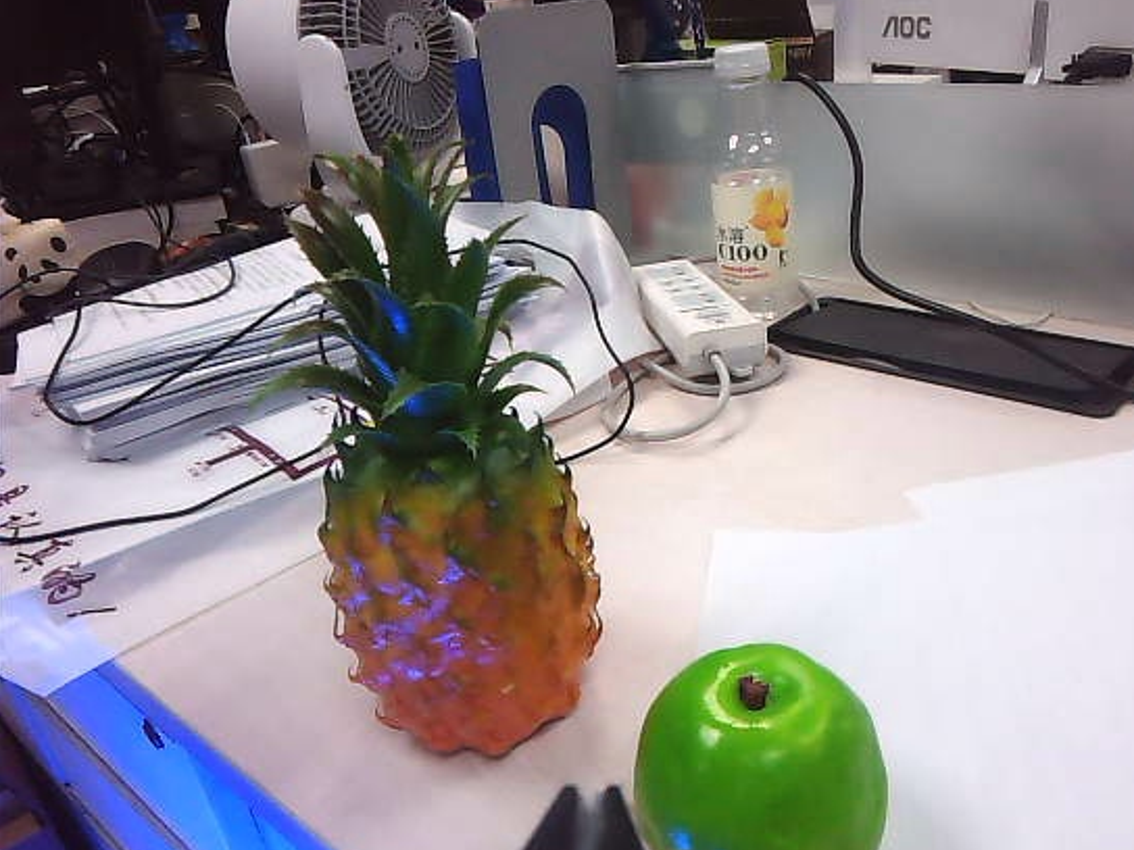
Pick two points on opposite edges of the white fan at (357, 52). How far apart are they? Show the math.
True size ≈ 23.1 cm
Opposite edges: (241, 90), (463, 18)
Size in pixels = √((463 − 241)² + (90 − 18)²) = 233 px
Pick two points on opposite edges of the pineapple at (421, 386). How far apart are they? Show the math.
True size ≈ 21.5 cm
Opposite edges: (387, 145), (473, 748)
Size in pixels = √((473 − 387)² + (748 − 145)²) = 609 px
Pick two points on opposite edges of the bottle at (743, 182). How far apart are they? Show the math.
True size ≈ 5.7 cm
Opposite edges: (713, 185), (788, 178)
Size in pixels = √((788 − 713)² + (185 − 178)²) = 75 px
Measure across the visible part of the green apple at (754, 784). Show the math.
True size ≈ 7.6 cm
Opposite edges: (634, 784), (886, 784)
Size in pixels = 886 − 634 = 252 px
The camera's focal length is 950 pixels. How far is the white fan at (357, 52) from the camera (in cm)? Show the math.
Distance from the camera = focal length × true size ÷ size in pixels = 950 × 23.1 ÷ 233 = 94.2 cm
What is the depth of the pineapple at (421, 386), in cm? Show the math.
Distance from the camera = focal length × true size ÷ size in pixels = 950 × 21.5 ÷ 609 = 33.5 cm
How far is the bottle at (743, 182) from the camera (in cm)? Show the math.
Distance from the camera = focal length × true size ÷ size in pixels = 950 × 5.7 ÷ 75 = 72.2 cm
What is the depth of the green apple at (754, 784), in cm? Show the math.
Distance from the camera = focal length × true size ÷ size in pixels = 950 × 7.6 ÷ 252 = 28.7 cm
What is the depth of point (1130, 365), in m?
0.61
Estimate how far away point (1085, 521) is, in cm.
46.9
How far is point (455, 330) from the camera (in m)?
0.31
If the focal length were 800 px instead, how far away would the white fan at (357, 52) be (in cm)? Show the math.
Distance from the camera = focal length × true size ÷ size in pixels = 800 × 23.1 ÷ 233 = 79.3 cm
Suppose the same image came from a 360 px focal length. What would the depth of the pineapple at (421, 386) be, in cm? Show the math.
Distance from the camera = focal length × true size ÷ size in pixels = 360 × 21.5 ÷ 609 = 12.7 cm
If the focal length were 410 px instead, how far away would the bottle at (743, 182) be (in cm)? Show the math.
Distance from the camera = focal length × true size ÷ size in pixels = 410 × 5.7 ÷ 75 = 31.2 cm
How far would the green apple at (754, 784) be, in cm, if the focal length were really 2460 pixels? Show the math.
Distance from the camera = focal length × true size ÷ size in pixels = 2460 × 7.6 ÷ 252 = 74.2 cm
